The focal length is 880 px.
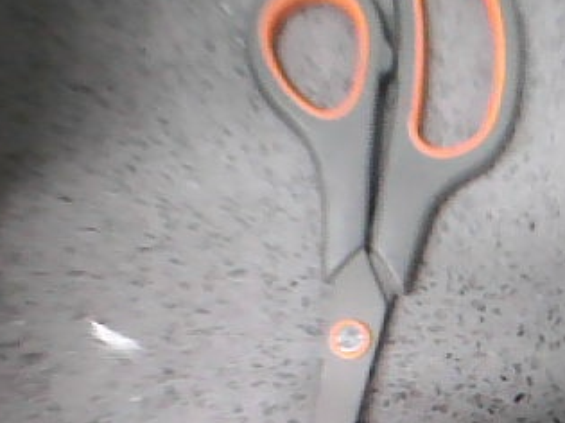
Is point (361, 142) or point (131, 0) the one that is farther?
point (131, 0)

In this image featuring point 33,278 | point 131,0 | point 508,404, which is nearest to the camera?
point 508,404

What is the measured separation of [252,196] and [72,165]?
55mm

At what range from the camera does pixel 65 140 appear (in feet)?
0.878

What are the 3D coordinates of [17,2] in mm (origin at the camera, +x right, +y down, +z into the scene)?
(-84, -66, 283)

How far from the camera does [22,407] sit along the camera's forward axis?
24.4cm

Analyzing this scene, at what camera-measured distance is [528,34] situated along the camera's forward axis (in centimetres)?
26.3

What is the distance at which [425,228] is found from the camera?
0.795ft

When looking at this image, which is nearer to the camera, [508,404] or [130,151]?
[508,404]

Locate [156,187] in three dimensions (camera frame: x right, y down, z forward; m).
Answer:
(-0.037, -0.007, 0.260)

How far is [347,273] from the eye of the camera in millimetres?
240

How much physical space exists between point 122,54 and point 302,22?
0.056 m

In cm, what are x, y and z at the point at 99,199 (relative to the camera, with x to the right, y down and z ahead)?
(-5.4, -0.3, 26.1)

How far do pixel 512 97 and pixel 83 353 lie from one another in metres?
0.138

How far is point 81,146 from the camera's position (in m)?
0.267

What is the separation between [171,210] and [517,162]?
0.326 feet

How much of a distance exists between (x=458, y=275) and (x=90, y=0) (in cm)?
14.2

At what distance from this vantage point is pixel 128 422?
0.790 ft

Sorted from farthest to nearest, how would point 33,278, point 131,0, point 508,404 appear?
1. point 131,0
2. point 33,278
3. point 508,404

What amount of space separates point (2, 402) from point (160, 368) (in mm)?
46

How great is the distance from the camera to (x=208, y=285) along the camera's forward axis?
250 mm

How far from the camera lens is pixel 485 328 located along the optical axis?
0.239m

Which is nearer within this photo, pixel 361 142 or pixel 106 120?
pixel 361 142
